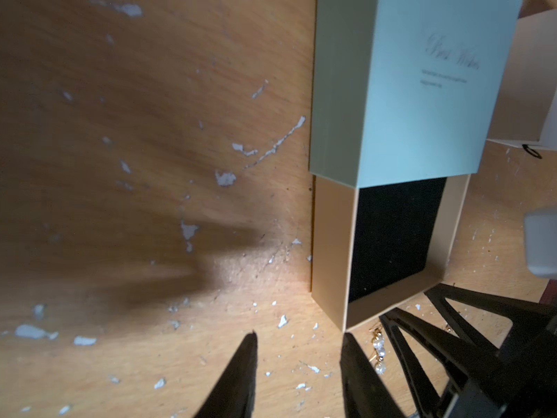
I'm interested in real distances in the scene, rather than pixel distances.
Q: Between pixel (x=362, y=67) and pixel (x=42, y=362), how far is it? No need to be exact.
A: 6 inches
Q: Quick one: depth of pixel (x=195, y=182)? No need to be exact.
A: 4 inches
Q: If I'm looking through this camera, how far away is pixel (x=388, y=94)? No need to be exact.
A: 3 inches
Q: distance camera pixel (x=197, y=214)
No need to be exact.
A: 4 inches
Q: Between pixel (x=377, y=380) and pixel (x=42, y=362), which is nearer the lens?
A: pixel (x=377, y=380)
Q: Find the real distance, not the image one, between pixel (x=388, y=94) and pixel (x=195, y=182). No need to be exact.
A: 3 inches
